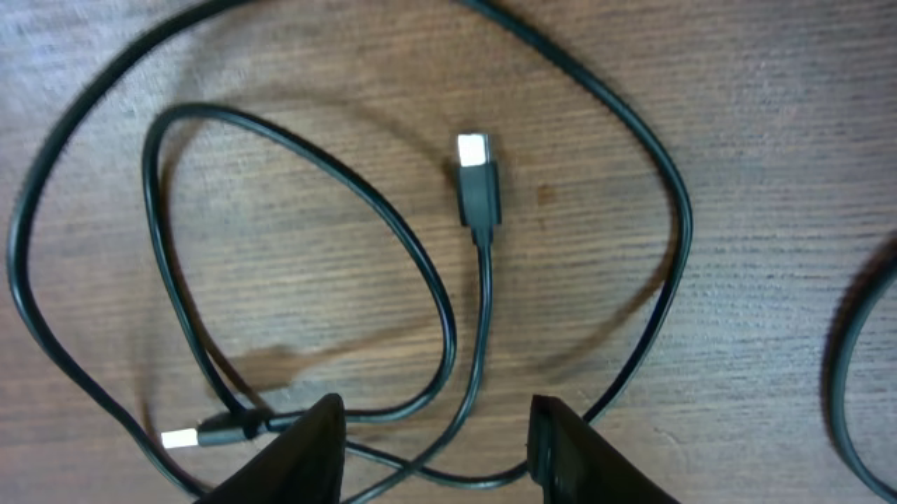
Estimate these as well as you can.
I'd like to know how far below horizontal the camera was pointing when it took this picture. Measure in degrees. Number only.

65

